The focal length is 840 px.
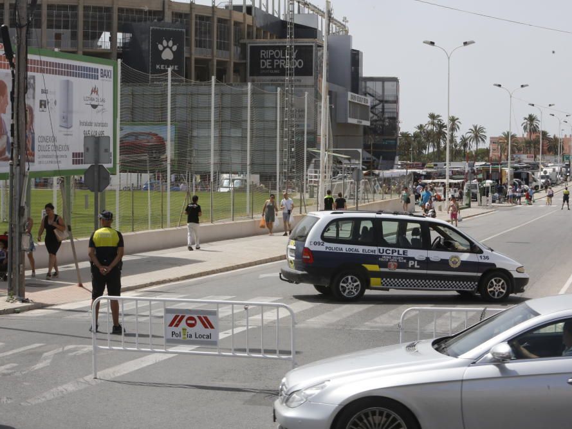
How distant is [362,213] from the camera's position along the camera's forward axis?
53.8ft

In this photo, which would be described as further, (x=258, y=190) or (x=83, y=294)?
(x=258, y=190)

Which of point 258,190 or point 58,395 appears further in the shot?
point 258,190

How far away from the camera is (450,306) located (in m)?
15.7

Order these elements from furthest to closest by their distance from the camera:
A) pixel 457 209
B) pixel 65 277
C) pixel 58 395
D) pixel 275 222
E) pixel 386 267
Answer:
pixel 457 209, pixel 275 222, pixel 65 277, pixel 386 267, pixel 58 395

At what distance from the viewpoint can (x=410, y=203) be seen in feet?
168

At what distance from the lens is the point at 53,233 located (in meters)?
18.7

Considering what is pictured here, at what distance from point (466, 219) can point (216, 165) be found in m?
21.8

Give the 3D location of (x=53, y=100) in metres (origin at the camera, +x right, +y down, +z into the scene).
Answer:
(-5.88, -2.90, 21.28)

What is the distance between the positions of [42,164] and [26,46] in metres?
6.08

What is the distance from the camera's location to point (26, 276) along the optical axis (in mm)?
19466

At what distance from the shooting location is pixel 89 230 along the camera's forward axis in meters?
31.5

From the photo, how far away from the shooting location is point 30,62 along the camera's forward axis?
20.5m

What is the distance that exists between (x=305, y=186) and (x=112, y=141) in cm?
1827

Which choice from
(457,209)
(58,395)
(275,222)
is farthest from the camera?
(457,209)

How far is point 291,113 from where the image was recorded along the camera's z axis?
197 ft

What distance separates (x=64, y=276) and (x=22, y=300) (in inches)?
167

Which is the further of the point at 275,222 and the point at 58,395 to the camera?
the point at 275,222

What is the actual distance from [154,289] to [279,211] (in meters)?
20.7

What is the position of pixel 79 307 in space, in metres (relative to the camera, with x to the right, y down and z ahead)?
(-3.77, 1.70, 15.36)

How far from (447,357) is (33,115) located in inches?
645

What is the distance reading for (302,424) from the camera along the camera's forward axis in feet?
20.4

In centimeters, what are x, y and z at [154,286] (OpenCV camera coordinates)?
(-294, 161, 1873)
